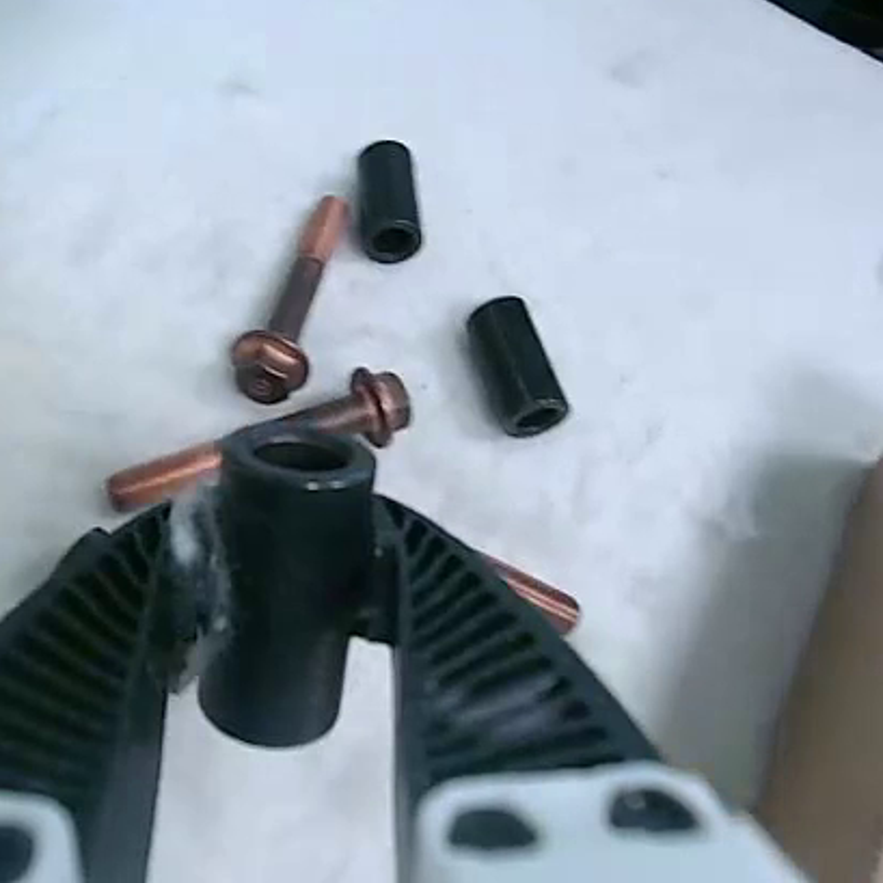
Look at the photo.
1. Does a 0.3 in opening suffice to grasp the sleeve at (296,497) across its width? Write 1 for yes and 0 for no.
0
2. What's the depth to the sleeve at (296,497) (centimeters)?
In this image, the depth of the sleeve at (296,497) is roughly 11.6 cm.
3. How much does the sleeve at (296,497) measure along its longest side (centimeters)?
The actual length of the sleeve at (296,497) is close to 4.3 cm.
